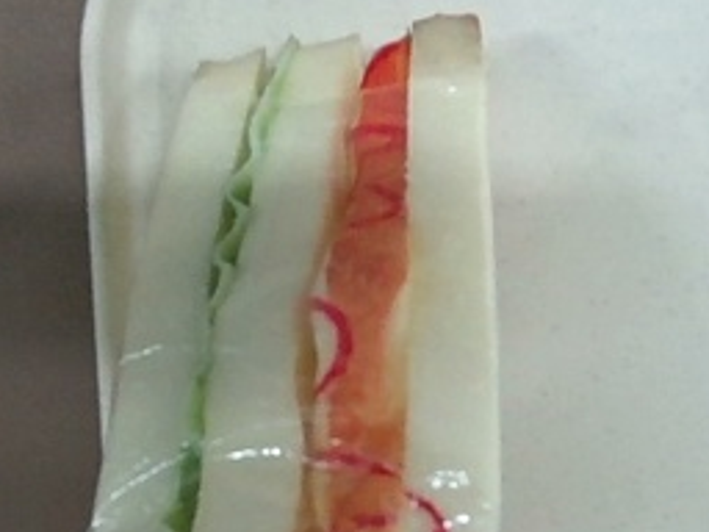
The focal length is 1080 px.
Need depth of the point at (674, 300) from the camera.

It's roughly 192 mm from the lens.

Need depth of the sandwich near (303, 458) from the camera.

It's roughly 126 mm from the lens.

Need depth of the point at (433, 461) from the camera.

It's roughly 128 mm from the lens.

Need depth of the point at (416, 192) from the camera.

It's roughly 151 mm from the lens.

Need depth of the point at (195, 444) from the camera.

It's roughly 130 mm from the lens.

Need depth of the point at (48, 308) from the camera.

It's roughly 209 mm from the lens.

